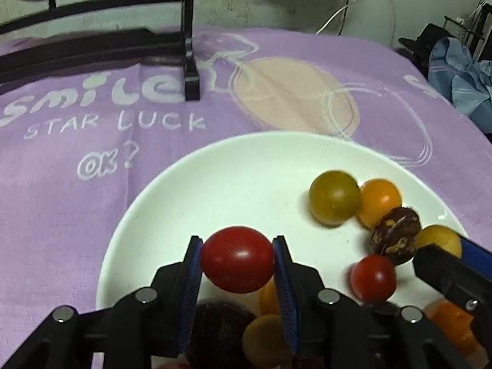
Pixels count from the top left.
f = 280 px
In camera coordinates, the red tomato has a depth of 0.104m.
The breadth of the red tomato is about 0.030m.
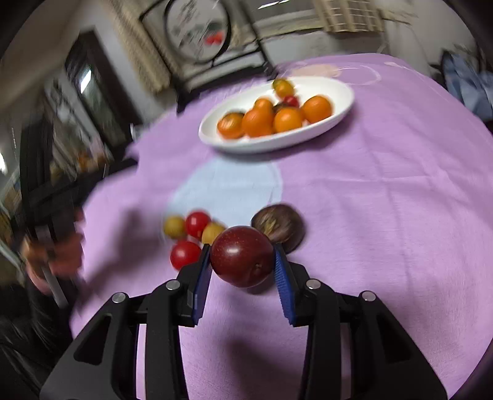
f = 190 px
In camera coordinates, the white oval plate has a depth of 0.240m.
The breadth of the dark red plum is about 0.037m.
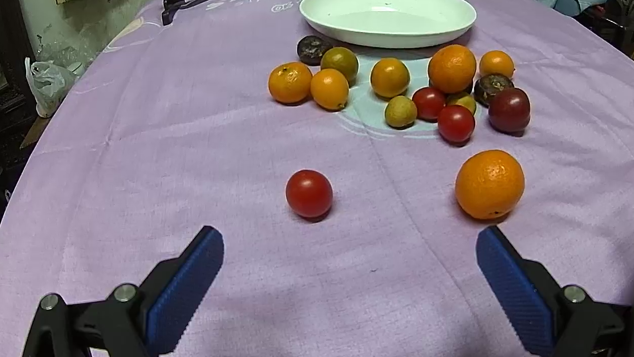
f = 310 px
In camera coordinates, the dark red plum has a depth of 0.232m.
The breadth of the lone red tomato is about 0.029m.
